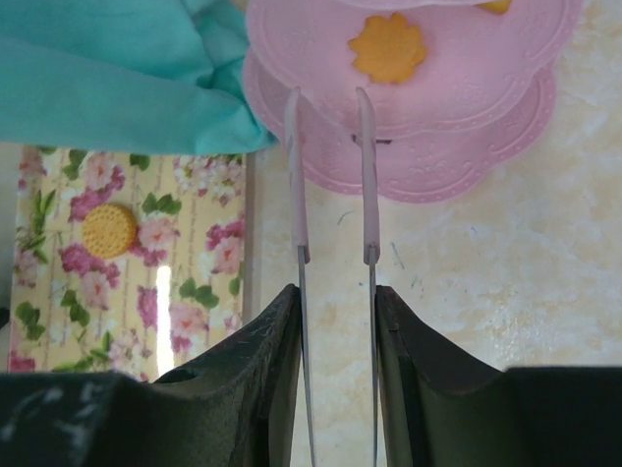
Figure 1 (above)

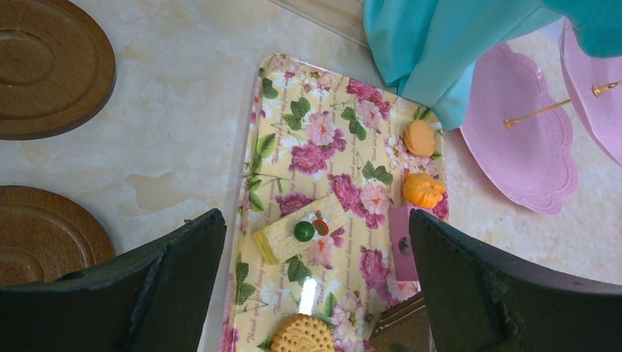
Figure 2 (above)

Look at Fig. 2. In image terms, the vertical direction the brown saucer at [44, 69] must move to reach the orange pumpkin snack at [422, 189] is down.
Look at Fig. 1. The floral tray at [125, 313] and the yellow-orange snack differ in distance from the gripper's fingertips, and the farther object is the floral tray.
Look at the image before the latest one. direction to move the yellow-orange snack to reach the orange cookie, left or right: left
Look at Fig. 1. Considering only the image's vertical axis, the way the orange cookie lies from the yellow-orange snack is down.
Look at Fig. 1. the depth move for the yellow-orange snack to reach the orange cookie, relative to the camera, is farther
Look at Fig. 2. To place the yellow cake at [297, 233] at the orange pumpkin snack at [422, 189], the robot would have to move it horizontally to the right in the image.
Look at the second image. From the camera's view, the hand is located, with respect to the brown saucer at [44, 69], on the right.
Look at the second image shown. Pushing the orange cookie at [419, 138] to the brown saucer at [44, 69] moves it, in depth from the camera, closer
